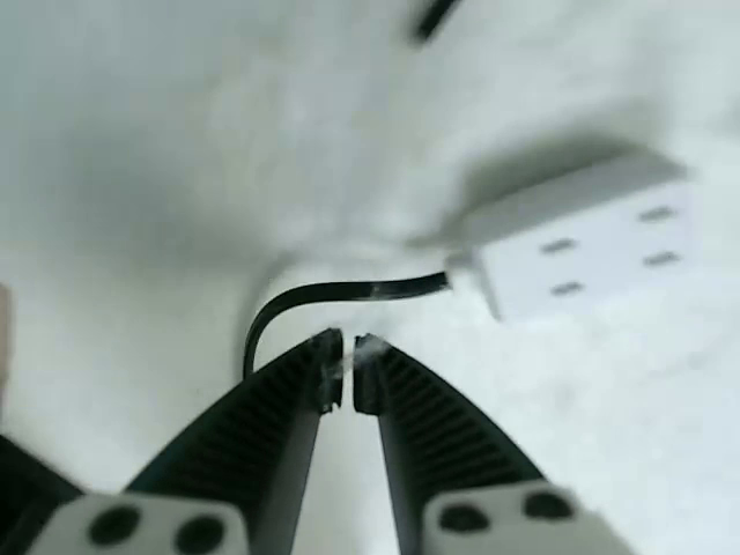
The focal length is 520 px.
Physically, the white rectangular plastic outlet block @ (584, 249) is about 60 mm in length.
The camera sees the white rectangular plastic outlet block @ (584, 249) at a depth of 124 mm.
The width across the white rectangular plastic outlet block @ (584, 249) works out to 33 mm.
